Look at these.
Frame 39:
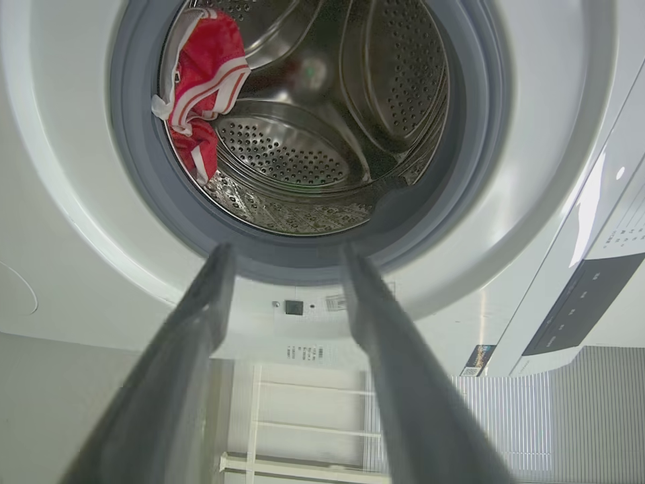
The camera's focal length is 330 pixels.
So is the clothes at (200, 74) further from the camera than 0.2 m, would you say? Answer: yes
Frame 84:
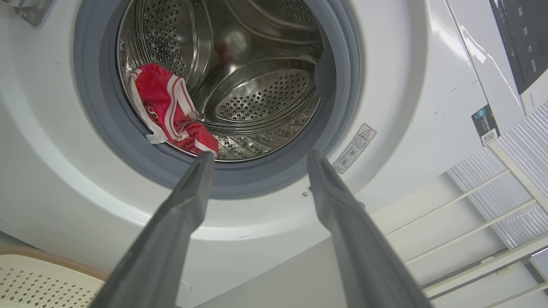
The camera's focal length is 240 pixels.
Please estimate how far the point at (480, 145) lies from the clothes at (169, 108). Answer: My estimate is 0.492 m.
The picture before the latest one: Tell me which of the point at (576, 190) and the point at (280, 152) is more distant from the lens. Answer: That would be the point at (280, 152).
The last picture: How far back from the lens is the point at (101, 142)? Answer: It's 0.318 m away.
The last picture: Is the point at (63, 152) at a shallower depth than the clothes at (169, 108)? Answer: yes
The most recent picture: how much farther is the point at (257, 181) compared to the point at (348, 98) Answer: 0.078 m, approximately.
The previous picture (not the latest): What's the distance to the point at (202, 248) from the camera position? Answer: 0.364 m.
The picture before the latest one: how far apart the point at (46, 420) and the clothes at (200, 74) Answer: Looks like 0.702 m.
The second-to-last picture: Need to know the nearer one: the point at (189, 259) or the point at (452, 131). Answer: The closer one is the point at (452, 131).
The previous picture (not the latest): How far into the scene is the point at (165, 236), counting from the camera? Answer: The depth is 0.363 m.
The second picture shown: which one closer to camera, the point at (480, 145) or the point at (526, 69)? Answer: The point at (526, 69) is nearer.
